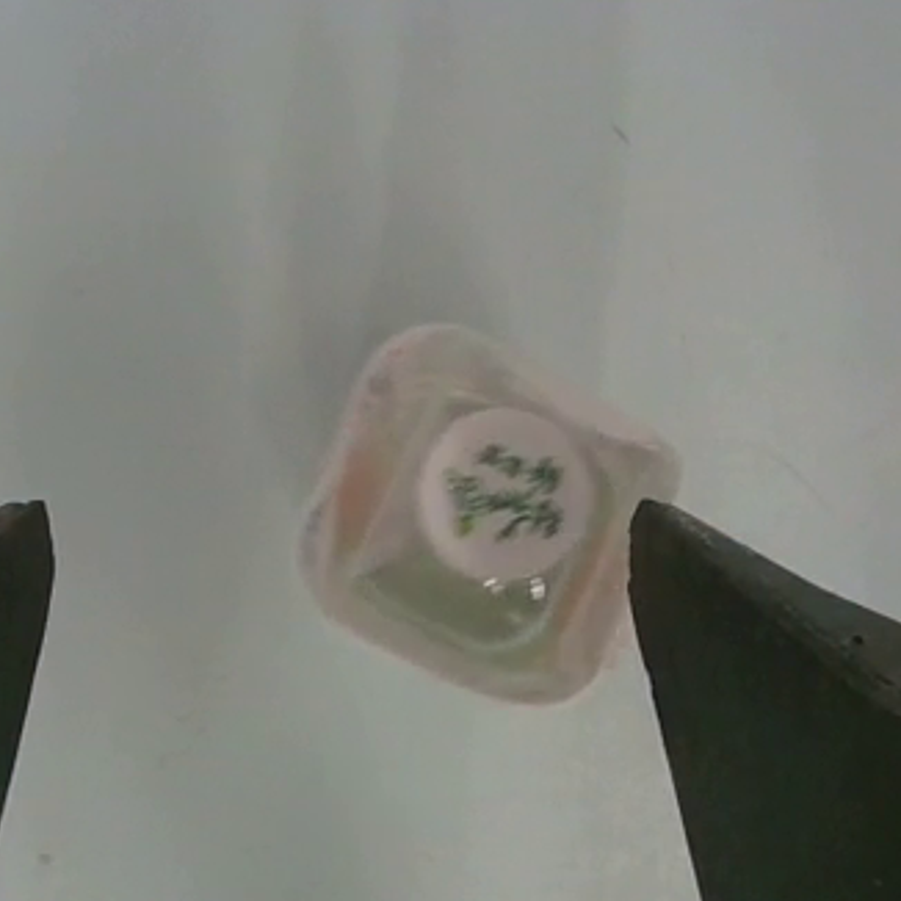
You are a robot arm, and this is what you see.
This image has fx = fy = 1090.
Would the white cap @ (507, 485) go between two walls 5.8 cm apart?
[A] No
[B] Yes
B
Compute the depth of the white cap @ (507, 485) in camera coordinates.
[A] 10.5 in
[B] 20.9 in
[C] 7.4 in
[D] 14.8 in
C
